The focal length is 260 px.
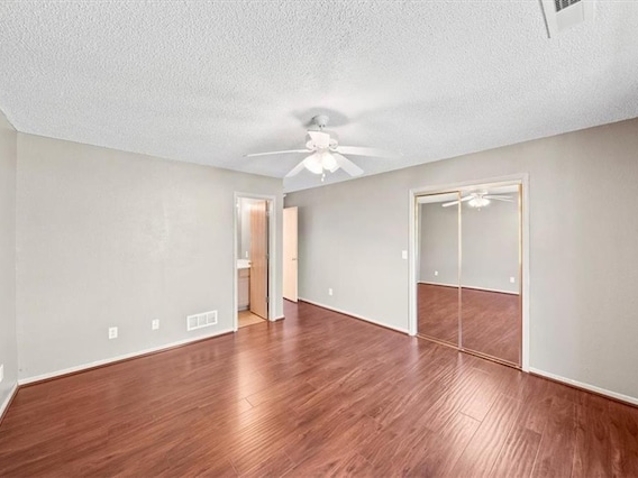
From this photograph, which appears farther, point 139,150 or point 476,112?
point 139,150

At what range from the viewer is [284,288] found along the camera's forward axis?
20.1 feet

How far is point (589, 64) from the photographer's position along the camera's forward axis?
1609 millimetres

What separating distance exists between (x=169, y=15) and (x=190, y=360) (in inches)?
127

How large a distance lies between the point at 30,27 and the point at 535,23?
2499 millimetres

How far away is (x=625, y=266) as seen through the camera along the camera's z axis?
2320mm

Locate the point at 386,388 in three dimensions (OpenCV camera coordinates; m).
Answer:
(0.66, 1.45, 2.54)

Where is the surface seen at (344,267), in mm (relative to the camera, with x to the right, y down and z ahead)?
(473, 538, 4953)

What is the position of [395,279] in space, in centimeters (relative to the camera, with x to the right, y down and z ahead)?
(119, 64, 410)

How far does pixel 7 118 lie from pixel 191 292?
244 cm

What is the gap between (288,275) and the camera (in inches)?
235

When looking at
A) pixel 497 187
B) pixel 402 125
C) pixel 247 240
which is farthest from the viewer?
pixel 247 240

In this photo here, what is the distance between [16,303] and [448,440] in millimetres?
3964

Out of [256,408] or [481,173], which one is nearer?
[256,408]

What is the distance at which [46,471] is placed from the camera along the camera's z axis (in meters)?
1.65

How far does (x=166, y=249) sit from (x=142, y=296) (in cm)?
64

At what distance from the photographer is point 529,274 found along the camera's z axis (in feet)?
9.34

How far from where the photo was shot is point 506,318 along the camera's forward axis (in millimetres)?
3293

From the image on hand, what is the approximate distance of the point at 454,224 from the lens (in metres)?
3.55

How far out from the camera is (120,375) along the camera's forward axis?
9.18ft

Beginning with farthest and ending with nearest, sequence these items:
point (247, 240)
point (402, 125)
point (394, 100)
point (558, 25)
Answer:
point (247, 240) > point (402, 125) > point (394, 100) > point (558, 25)

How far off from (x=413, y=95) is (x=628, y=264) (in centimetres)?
242

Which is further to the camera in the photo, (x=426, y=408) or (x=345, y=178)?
(x=345, y=178)
